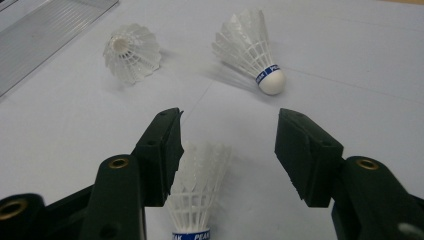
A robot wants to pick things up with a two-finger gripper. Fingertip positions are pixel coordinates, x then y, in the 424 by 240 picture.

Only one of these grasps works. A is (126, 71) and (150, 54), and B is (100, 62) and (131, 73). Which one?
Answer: B

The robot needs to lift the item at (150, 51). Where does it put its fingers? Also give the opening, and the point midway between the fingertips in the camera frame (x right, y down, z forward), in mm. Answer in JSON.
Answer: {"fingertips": [[100, 72], [164, 40]], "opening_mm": 86, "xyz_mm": [-94, -77, 262]}

